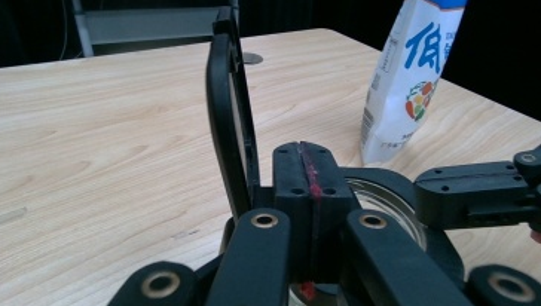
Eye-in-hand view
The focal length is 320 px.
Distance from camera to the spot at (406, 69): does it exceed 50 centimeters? no
